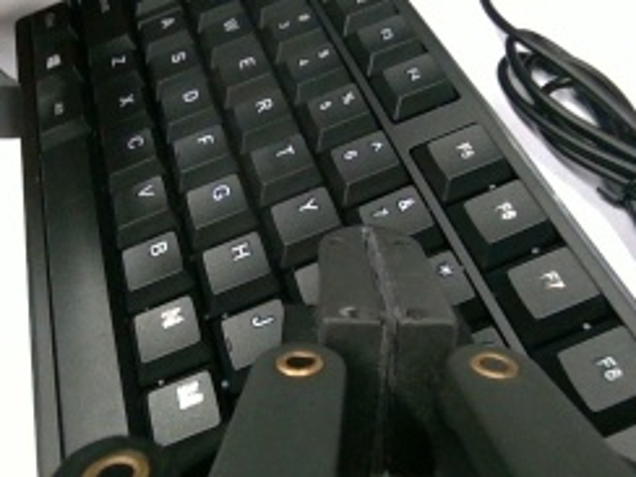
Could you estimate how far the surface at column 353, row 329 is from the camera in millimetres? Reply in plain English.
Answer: That's 75mm.
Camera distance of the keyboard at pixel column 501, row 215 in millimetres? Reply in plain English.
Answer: 125mm or so.
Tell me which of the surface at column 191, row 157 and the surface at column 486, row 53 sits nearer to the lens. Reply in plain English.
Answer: Closer: the surface at column 191, row 157
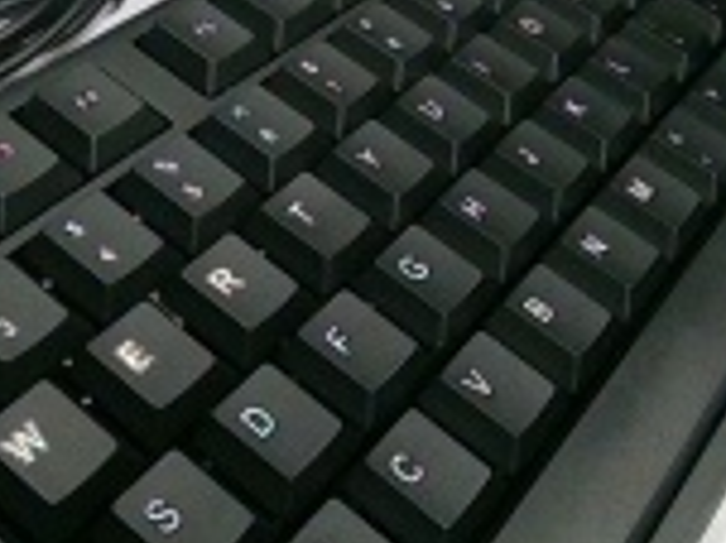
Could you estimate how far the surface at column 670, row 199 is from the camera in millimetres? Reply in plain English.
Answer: That's 191mm.
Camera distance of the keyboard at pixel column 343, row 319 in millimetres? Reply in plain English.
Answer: 155mm or so.
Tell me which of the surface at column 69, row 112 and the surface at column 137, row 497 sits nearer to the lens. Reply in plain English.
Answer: Closer: the surface at column 137, row 497
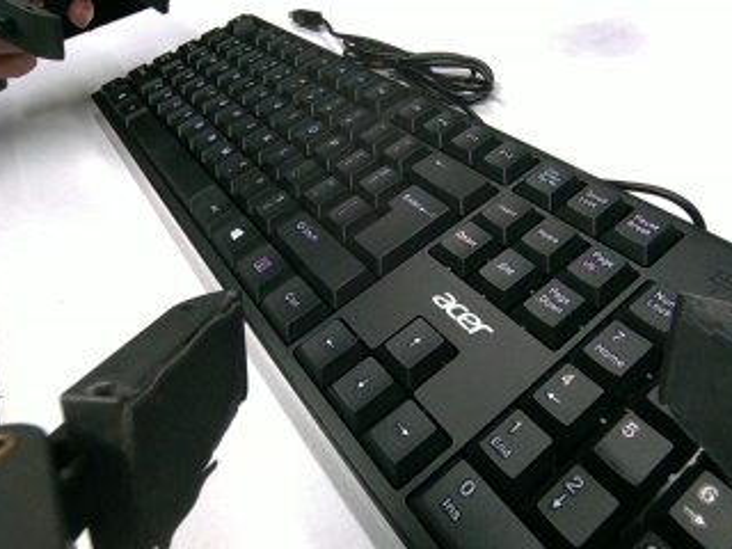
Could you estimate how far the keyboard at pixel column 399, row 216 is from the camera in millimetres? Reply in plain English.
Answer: That's 182mm.
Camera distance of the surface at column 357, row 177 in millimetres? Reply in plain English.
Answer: 207mm or so.
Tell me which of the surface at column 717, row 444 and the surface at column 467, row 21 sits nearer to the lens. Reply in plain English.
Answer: Closer: the surface at column 717, row 444
